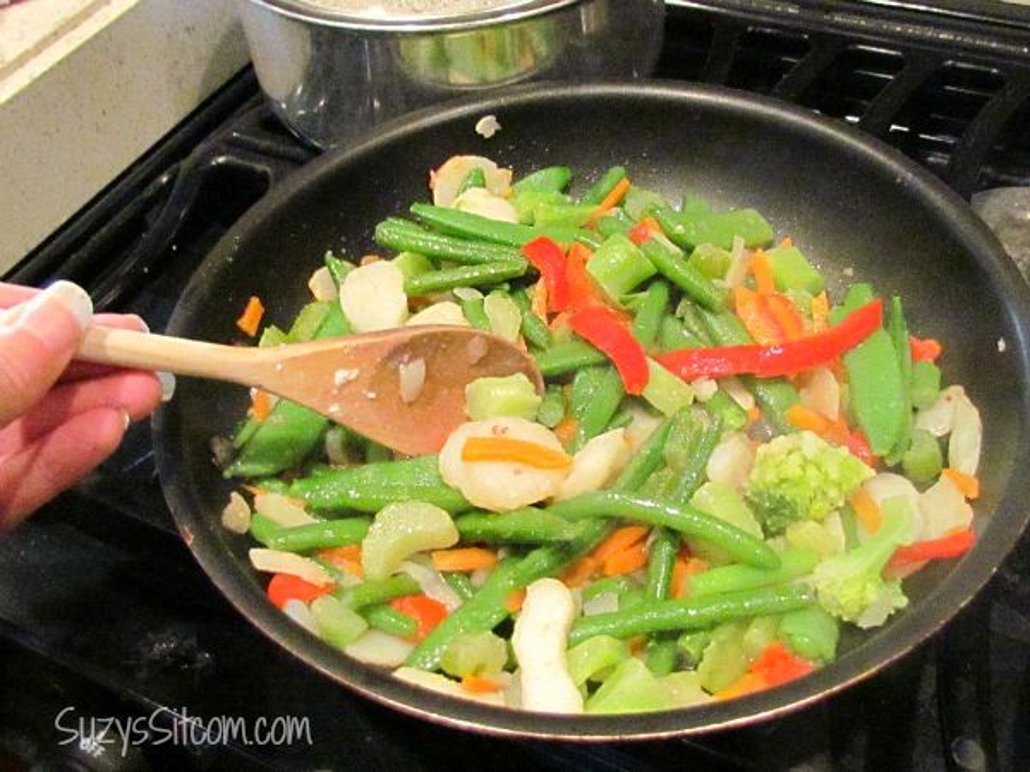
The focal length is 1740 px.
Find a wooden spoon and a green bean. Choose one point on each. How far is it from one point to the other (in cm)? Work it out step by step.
Wooden spoon: at (344, 374), depth ≈ 56.0 cm
Green bean: at (689, 613), depth ≈ 53.0 cm
Offset across the image ≈ 13.0 cm
Depth offset = 56.0 − 53.0 = 3.0 cm
Distance = √(offset across the image² + depth offset²) = √(13.0² + 3.0²) = 13.3 cm
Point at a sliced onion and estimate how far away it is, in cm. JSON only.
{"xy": [289, 565], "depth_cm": 55.8}
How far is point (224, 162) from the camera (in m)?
0.704
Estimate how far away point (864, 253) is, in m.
0.647
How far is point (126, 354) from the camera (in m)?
0.522
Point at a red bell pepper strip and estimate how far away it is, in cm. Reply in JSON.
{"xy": [780, 352], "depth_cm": 59.3}
